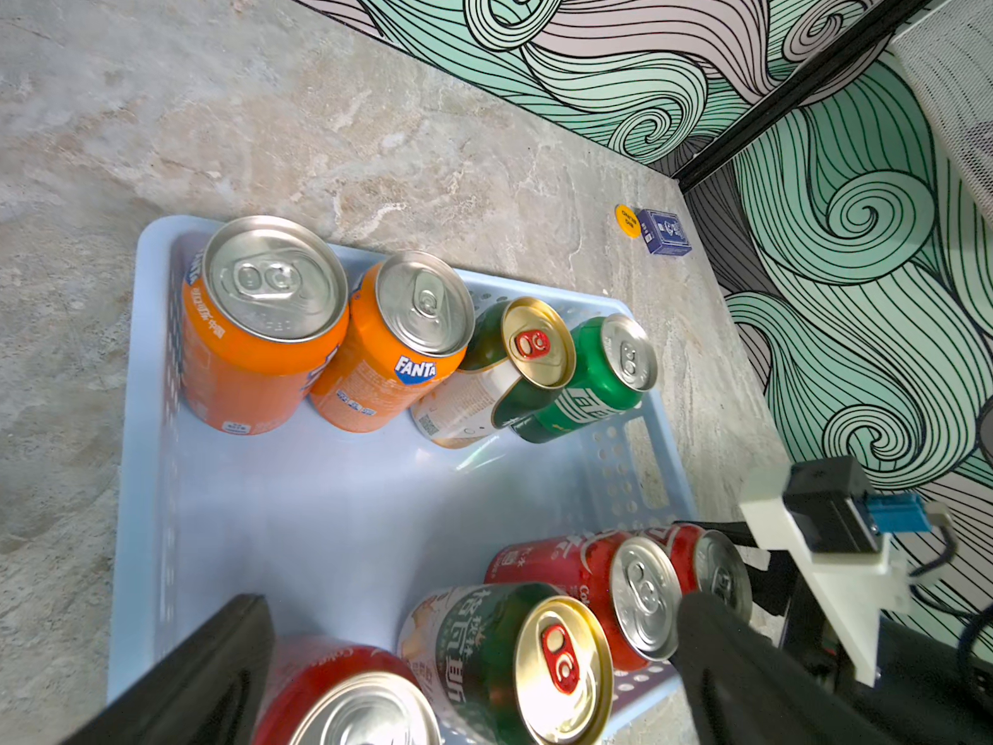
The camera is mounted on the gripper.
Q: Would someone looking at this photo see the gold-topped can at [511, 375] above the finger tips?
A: Yep.
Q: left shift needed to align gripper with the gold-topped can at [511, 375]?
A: nope
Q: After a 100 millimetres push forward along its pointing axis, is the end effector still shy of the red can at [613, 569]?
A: nope
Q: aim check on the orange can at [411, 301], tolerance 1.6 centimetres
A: nope
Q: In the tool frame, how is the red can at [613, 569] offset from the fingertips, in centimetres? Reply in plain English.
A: In the gripper's frame, the offset from the fingertips to the red can at [613, 569] is 7.0 centimetres right, 9.0 centimetres down and 8.6 centimetres forward.
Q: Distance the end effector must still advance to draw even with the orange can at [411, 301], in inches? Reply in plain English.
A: The forward distance from the fingertips along the gripper's pointing direction to the orange can at [411, 301] is 5.3 inches.
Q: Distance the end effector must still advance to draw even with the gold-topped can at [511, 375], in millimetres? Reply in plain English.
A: The remaining forward travel before the fingers are even with the gold-topped can at [511, 375] is 142 millimetres.
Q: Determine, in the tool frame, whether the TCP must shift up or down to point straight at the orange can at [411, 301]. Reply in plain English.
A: In the end effector's frame, the vertical direction toward the orange can at [411, 301] is up.
